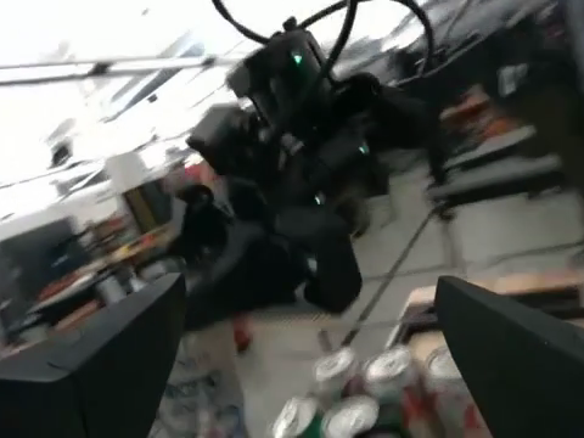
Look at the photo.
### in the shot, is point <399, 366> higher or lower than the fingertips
Lower

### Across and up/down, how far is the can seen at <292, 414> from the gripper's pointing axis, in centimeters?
Right: 0.5 centimetres / down: 25.4 centimetres

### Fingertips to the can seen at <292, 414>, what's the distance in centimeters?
Roughly 32.5 centimetres

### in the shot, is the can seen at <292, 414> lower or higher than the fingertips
Lower

